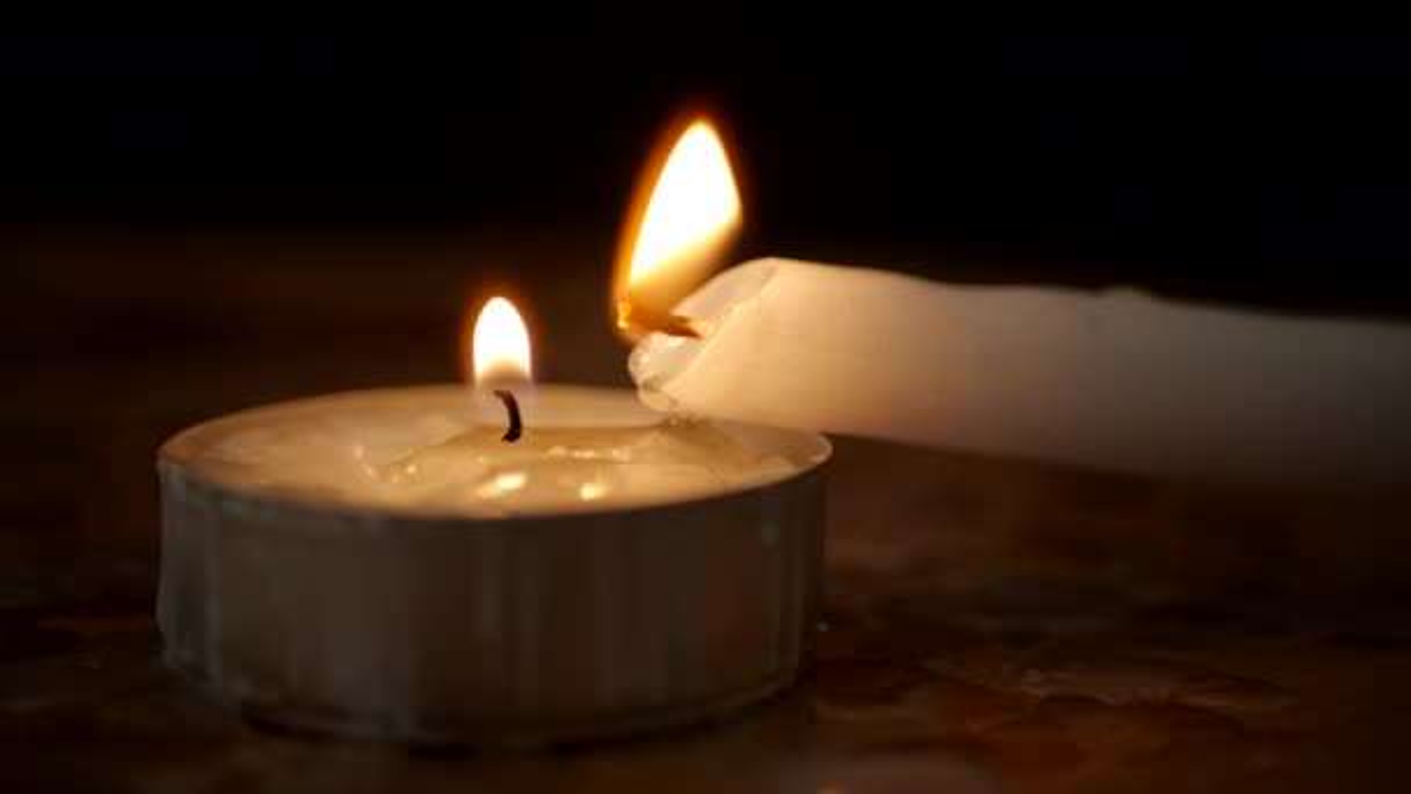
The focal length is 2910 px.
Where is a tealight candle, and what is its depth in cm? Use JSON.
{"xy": [493, 553], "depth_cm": 15.6}
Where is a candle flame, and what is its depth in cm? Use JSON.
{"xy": [676, 228], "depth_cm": 17.9}
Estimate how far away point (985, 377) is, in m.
0.166
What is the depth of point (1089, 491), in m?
0.220
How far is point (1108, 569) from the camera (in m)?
0.200
